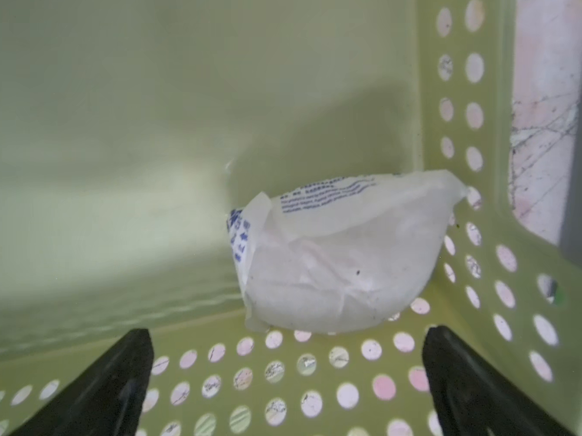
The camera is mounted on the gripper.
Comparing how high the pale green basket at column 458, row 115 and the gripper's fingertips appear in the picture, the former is higher.
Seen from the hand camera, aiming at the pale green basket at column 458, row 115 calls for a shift up.
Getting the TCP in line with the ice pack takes 2 centimeters to the right and 1 centimeter up.
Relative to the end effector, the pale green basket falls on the right.
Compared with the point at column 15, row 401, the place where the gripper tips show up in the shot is higher.
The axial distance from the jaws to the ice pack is 3 centimeters.
